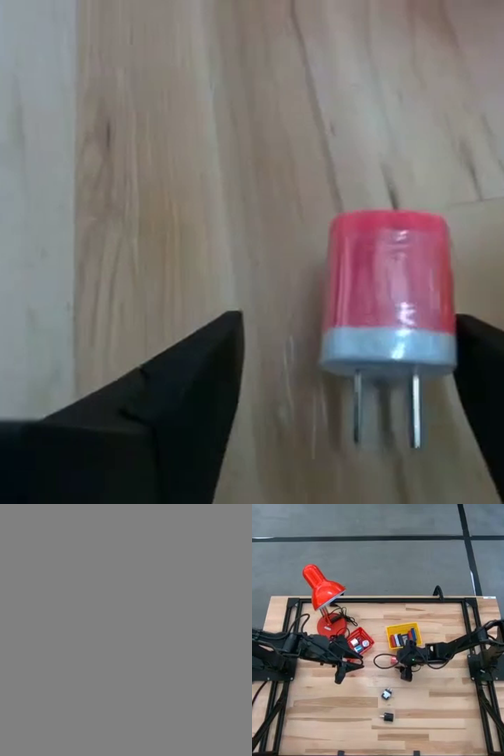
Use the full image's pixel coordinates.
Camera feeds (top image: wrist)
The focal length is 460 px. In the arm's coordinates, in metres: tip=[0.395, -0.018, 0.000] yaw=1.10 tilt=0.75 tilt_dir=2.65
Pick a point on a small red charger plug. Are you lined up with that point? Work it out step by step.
Small red charger plug: pixel (389, 301)
Spot straight below the gripper: (349, 331)
Offset right in the picture: about 0.007 m
Offset up in the picture: about 0.002 m
Picture right, in the arm's axes = (cos(yaw), sin(yaw)) = (cos(1.10), sin(1.10)) = (0.454, 0.891)
Picture up, in the arm's axes = (-sin(yaw), cos(yaw)) = (-0.891, 0.454)
Move = offset right * picture right + offset up * picture up = 0.007 * (0.454, 0.891) + 0.002 * (-0.891, 0.454) = (0.001, 0.007) m
Goal = tip + move = (0.395, -0.018) + (0.001, 0.007) = (0.396, -0.011) m
Length of the move = sqrt(0.001^2 + 0.007^2) = 0.007 m
Lined up (within 0.02 m)? 0.007 < 0.02, so yes
